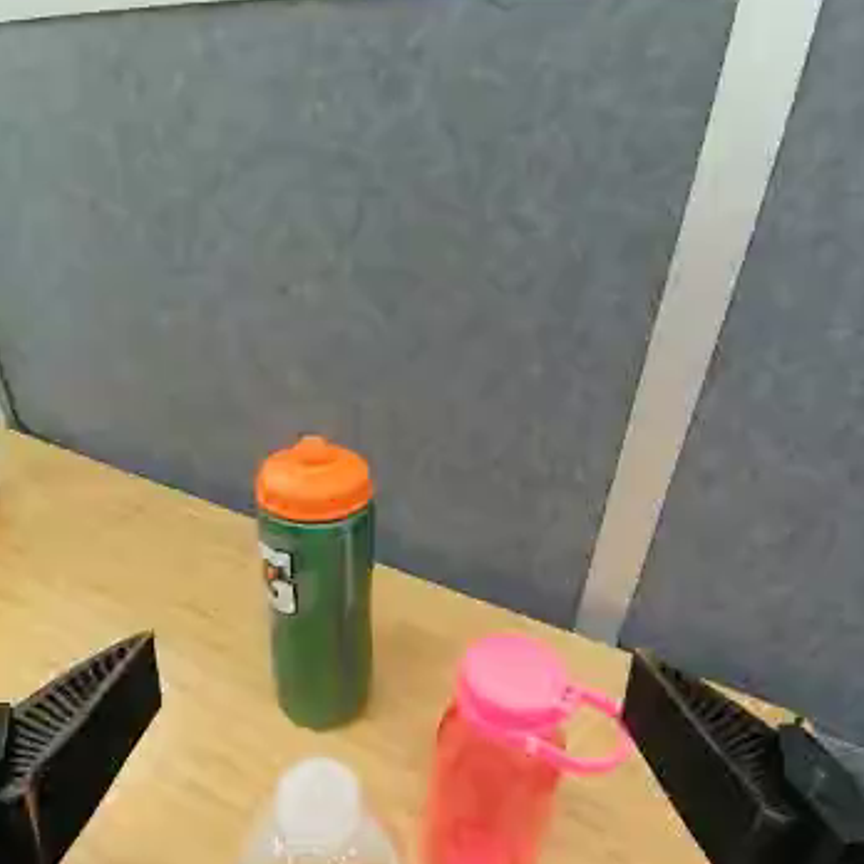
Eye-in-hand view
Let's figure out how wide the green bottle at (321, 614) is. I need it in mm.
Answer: About 67 mm across.
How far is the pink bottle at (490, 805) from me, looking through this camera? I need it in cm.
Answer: That's 29.1 cm.
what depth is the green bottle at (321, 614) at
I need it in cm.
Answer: I'd estimate 37.9 cm.
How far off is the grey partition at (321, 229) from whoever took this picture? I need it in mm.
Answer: It's roughly 505 mm from the lens.
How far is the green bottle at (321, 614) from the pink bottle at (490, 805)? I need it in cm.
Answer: Estimated: 15.1 cm.
